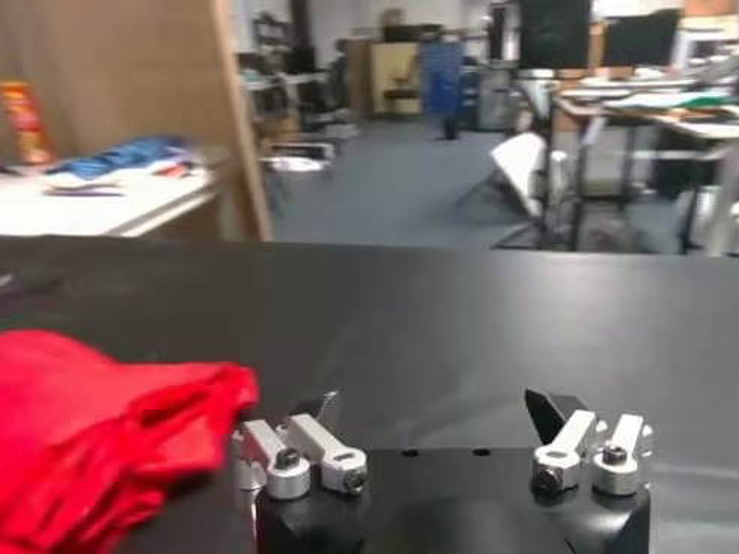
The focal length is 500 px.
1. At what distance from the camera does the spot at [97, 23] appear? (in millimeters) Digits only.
1424
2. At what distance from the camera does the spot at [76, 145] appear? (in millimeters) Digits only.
1561
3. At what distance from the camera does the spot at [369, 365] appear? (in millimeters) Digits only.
428
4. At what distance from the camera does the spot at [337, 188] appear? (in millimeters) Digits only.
4082
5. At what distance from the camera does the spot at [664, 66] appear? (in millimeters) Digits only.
3235
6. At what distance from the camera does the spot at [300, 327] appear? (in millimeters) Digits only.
498
